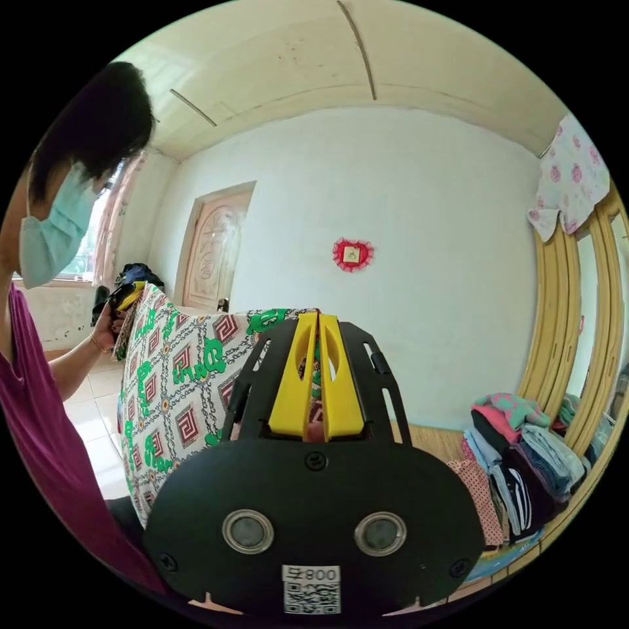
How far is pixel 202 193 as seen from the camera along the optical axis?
7.819ft

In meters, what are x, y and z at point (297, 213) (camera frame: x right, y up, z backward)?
(-0.164, 1.146, -1.792)

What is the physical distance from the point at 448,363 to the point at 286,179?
2596 mm

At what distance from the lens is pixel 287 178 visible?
5.952 feet

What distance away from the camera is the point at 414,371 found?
1.458 m

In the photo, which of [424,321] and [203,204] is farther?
[203,204]

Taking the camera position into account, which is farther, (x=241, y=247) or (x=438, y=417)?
(x=241, y=247)

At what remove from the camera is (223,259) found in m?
2.352

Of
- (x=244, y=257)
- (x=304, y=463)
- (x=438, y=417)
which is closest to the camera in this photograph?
(x=304, y=463)

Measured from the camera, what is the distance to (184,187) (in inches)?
104.06

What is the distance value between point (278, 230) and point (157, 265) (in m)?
2.821

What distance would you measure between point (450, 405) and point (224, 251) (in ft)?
10.689

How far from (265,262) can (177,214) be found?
264.8cm

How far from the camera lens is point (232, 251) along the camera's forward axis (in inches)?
89.36

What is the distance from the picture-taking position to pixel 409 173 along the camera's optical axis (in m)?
1.326

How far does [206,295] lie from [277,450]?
296.6cm

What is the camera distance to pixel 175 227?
266.4 centimetres

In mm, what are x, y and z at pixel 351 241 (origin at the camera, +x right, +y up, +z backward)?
(365, 728, -1604)

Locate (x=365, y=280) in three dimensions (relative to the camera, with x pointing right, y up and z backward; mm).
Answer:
(472, 348, -1582)

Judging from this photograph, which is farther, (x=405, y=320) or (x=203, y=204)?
(x=203, y=204)

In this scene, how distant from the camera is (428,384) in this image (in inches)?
55.57

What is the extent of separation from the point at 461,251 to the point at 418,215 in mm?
505

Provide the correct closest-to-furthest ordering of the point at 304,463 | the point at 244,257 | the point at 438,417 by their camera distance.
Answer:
the point at 304,463, the point at 438,417, the point at 244,257
